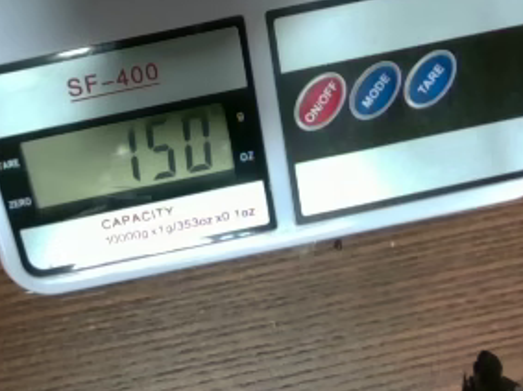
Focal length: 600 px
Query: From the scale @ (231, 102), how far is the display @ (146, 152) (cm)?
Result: Close to 2.5 cm.
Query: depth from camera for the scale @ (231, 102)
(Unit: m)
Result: It's roughly 0.151 m from the lens.
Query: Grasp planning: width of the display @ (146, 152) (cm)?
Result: Probably around 1.7 cm.
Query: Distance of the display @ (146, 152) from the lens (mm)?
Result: It's about 154 mm away.
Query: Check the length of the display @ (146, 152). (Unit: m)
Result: 0.051 m, roughly.
